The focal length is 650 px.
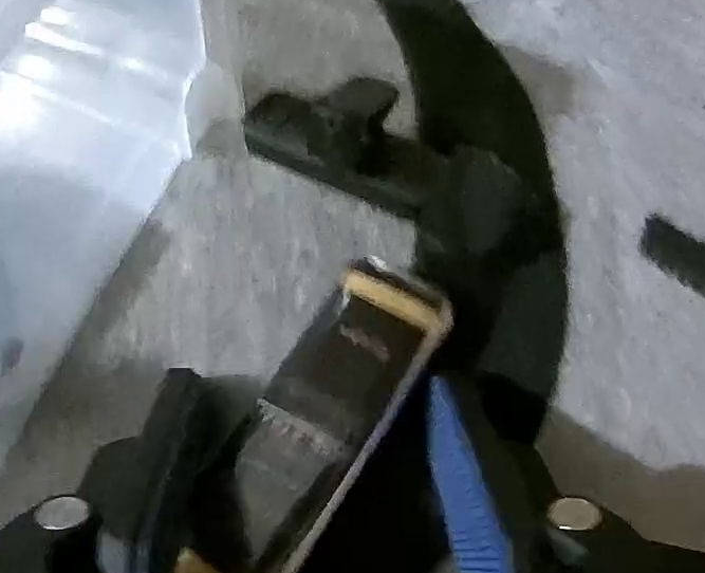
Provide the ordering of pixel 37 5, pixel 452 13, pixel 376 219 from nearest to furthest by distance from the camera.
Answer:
1. pixel 37 5
2. pixel 376 219
3. pixel 452 13

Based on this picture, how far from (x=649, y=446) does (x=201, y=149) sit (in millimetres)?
119

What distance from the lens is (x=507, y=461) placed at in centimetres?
9.5

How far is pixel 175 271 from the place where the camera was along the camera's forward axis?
0.13m

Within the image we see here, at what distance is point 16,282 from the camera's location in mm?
97

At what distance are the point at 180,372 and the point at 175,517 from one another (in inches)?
1.27

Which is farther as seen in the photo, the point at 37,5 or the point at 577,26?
the point at 577,26

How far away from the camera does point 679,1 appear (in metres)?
0.17

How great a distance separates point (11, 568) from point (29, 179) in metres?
0.06

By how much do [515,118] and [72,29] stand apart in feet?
0.35

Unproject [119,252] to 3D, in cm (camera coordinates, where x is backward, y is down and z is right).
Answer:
(-13.2, -0.7, -4.9)

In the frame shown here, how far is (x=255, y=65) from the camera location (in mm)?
152

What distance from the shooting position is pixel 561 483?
0.12 meters

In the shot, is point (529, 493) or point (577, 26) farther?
point (577, 26)

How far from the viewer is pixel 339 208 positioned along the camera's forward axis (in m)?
0.14

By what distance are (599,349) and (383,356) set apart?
0.05m

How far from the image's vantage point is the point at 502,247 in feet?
0.44

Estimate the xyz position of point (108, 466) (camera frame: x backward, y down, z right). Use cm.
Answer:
(-9.1, 2.8, -3.6)

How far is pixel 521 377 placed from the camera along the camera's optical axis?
0.425ft

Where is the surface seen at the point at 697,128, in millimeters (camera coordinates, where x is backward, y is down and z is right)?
(-153, -40, 92)

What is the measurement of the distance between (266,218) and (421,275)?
0.04 m

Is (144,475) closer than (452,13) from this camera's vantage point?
Yes

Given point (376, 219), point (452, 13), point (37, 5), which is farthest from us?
point (452, 13)
